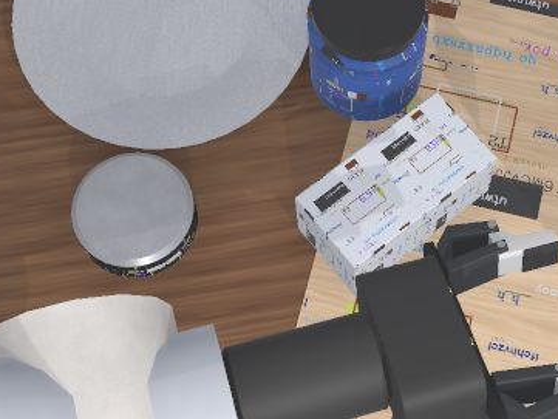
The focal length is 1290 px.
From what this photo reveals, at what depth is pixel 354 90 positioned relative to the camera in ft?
2.979

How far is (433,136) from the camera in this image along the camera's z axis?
2.899 ft

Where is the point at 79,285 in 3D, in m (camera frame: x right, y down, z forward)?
(-0.140, 0.053, 0.933)

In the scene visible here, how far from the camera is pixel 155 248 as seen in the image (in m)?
0.902

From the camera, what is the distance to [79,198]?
91.7cm

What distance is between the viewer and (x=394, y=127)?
88.7cm

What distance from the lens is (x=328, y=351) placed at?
2.104 ft

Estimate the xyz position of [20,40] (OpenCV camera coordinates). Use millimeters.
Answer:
(-192, -126, 982)

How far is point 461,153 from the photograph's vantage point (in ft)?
2.882

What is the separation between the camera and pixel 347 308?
0.915 m

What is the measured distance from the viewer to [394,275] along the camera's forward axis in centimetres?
67.0
